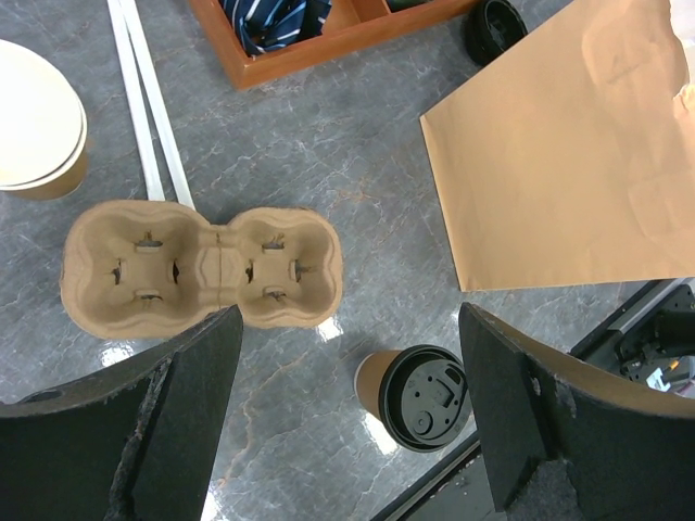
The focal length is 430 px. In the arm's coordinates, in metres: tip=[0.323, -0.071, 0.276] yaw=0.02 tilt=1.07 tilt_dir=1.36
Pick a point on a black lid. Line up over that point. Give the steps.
Black lid: at (424, 390)
Going straight down, the gripper lands at: (253, 320)
Offset right in the picture ≈ 0.132 m
Offset up in the picture ≈ -0.059 m
Picture right, in the arm's axes = (cos(yaw), sin(yaw)) = (cos(0.02), sin(0.02)) = (1.000, 0.020)
Picture up, in the arm's axes = (-sin(yaw), cos(yaw)) = (-0.020, 1.000)
Move = offset right × picture right + offset up × picture up = 0.132 × (1.000, 0.020) + (-0.059) × (-0.020, 1.000) = (0.133, -0.056) m
New position = tip + move = (0.323, -0.071) + (0.133, -0.056) = (0.456, -0.127) m
Distance to move = √(0.133² + (-0.056)²) = 0.144 m
Already lined up (within 0.02 m)? 0.144 ≥ 0.02, so no
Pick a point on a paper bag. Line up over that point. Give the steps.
Paper bag: at (560, 151)
Going straight down, the gripper lands at: (253, 320)
Offset right in the picture ≈ 0.221 m
Offset up in the picture ≈ 0.132 m
Picture right, in the arm's axes = (cos(yaw), sin(yaw)) = (cos(0.02), sin(0.02)) = (1.000, 0.020)
Picture up, in the arm's axes = (-sin(yaw), cos(yaw)) = (-0.020, 1.000)
Move = offset right × picture right + offset up × picture up = 0.221 × (1.000, 0.020) + 0.132 × (-0.020, 1.000) = (0.218, 0.136) m
New position = tip + move = (0.323, -0.071) + (0.218, 0.136) = (0.541, 0.065) m
Distance to move = √(0.218² + 0.136²) = 0.257 m
Already lined up (within 0.02 m)? 0.257 ≥ 0.02, so no
